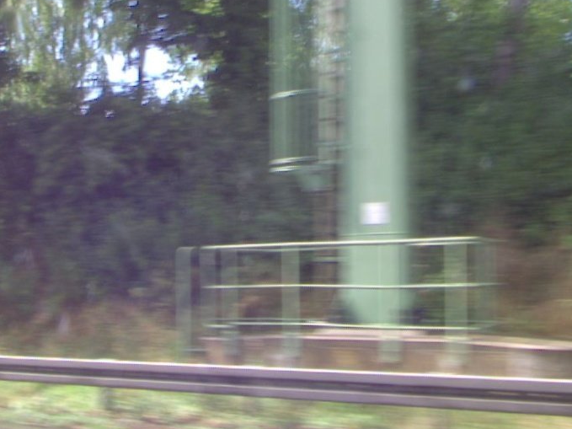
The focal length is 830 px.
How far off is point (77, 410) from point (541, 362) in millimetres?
5351

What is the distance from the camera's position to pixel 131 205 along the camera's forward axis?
15.5 m

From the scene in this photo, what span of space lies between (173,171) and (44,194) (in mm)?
2622

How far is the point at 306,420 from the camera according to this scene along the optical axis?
866cm

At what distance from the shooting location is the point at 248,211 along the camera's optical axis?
1444cm

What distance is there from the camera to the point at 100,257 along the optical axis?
1478 centimetres

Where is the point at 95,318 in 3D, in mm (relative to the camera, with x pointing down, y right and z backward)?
(1708, -3291, -13921)

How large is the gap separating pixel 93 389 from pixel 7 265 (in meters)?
4.44

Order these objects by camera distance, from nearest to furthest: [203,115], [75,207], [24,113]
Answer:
[75,207] → [203,115] → [24,113]

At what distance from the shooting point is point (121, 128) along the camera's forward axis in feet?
52.7

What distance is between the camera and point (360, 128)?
10.6 meters

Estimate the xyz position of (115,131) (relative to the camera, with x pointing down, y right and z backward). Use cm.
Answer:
(-158, -337, -1622)

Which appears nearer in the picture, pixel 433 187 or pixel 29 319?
pixel 433 187

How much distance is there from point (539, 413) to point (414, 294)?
336 cm

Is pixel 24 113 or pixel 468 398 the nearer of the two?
pixel 468 398

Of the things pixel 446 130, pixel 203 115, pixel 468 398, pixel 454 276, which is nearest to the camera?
pixel 468 398

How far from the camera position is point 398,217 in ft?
33.9

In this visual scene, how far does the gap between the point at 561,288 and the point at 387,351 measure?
9.47ft

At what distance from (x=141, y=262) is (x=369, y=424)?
6810mm

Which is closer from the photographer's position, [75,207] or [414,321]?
[414,321]

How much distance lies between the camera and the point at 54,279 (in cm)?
1489

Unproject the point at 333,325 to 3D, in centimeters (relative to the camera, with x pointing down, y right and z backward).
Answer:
(129, 55, -1002)

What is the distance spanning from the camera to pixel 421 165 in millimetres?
13173
